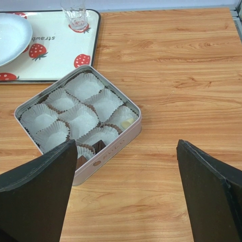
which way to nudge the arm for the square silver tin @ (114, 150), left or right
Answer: left
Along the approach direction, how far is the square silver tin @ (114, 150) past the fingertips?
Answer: 5 in
